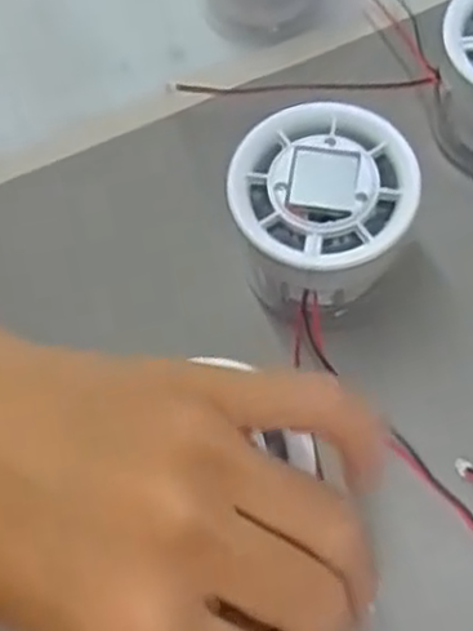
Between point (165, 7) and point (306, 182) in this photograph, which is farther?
point (165, 7)

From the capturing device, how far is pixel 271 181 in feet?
0.89

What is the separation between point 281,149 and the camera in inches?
10.80

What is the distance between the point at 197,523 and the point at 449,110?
190 mm

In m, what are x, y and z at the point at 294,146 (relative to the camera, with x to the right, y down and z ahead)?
(0.018, -0.053, 0.274)

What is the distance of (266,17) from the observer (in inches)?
14.09

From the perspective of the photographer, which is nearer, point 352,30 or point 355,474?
point 355,474

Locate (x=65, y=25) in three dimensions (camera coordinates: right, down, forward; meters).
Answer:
(-0.074, -0.124, 0.374)

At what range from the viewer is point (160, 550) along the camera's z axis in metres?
0.18

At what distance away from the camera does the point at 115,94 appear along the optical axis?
35.6 cm

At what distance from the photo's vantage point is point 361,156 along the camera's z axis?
0.889ft

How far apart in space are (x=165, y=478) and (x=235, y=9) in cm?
23.6

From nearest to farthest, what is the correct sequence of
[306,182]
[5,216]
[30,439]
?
[30,439]
[306,182]
[5,216]

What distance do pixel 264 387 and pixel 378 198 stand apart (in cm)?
9.0

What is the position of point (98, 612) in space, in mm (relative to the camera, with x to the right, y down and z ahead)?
(-27, 58, 180)

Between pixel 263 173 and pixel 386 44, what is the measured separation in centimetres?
11.9

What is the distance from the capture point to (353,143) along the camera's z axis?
0.899ft

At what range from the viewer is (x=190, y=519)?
185mm

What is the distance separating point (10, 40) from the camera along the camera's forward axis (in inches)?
14.67

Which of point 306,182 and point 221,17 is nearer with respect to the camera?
point 306,182

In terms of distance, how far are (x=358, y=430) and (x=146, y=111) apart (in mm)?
187

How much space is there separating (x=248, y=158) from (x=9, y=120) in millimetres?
130

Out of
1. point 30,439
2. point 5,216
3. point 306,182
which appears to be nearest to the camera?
point 30,439
